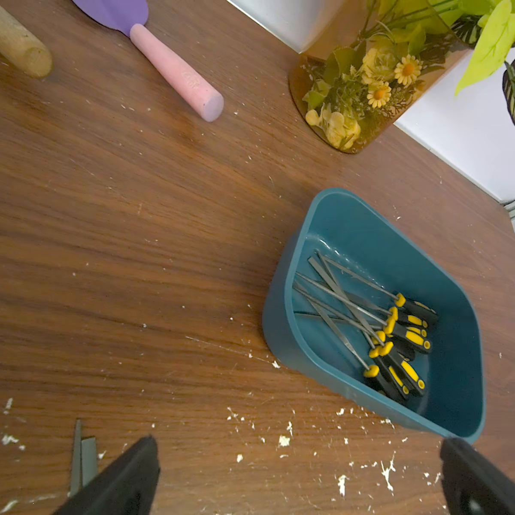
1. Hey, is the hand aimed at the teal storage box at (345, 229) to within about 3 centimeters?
No.
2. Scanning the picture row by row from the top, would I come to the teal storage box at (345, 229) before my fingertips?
Yes.
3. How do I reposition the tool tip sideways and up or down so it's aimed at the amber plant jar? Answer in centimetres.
Right by 9.4 centimeters, up by 15.3 centimeters.
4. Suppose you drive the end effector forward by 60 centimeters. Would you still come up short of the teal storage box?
No.
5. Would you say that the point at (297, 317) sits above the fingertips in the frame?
Yes.
